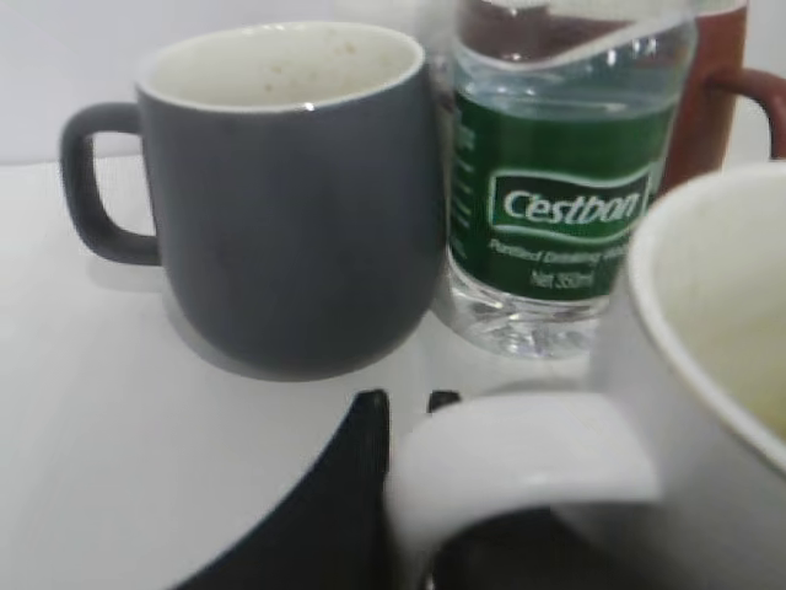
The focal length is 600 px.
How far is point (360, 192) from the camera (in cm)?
15.0
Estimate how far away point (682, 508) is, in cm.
7.3
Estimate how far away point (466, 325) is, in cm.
19.5
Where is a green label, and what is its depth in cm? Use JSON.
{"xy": [558, 184], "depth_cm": 15.1}
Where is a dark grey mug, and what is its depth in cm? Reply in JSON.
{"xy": [284, 197], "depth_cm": 14.5}
